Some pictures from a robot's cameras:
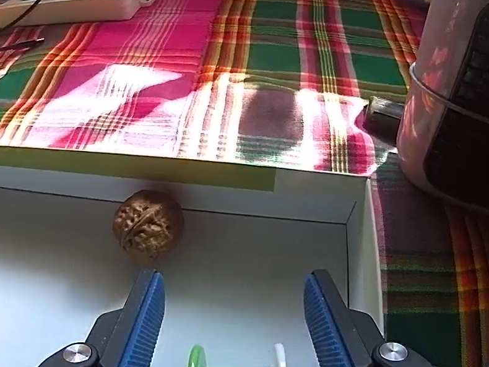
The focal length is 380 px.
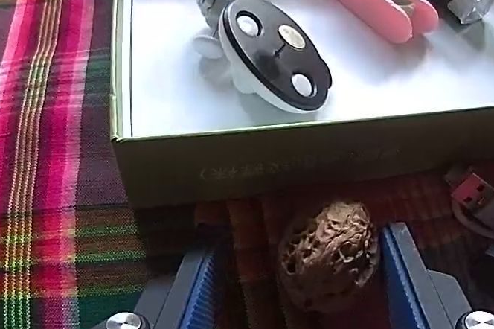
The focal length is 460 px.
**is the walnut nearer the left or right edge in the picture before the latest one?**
Left.

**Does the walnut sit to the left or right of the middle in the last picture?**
Right.

